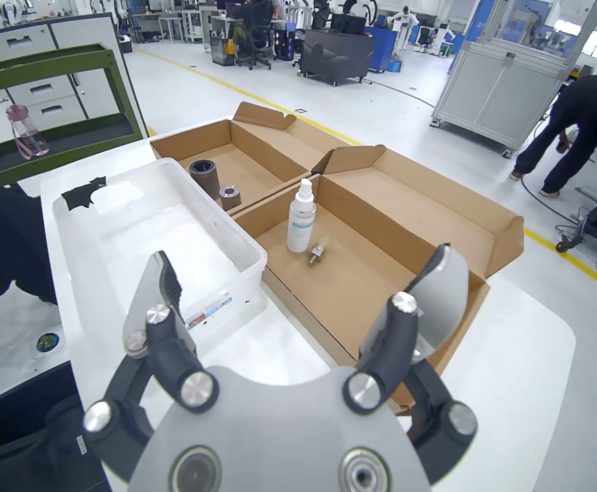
[request] Need depth of the spot at pixel [409, 53] from the camera.
[reply] 4.92 metres
[request] What depth would a depth sensor at the camera report for the spot at pixel [73, 452]?
[reply] 0.42 metres
[request] Camera distance of the spot at pixel [475, 96]?
[reply] 1.89 metres
[request] I'm trying to tell which is farther from the camera, the spot at pixel [509, 238] or the spot at pixel [484, 157].
[reply] The spot at pixel [484, 157]
[request] Tell me the distance from the viewpoint to the spot at pixel [198, 86].
[reply] 2.81 metres
[request] Find the real distance, not the image one, between the spot at pixel [73, 452] and the spot at pixel [71, 12].
[reply] 5.97 metres
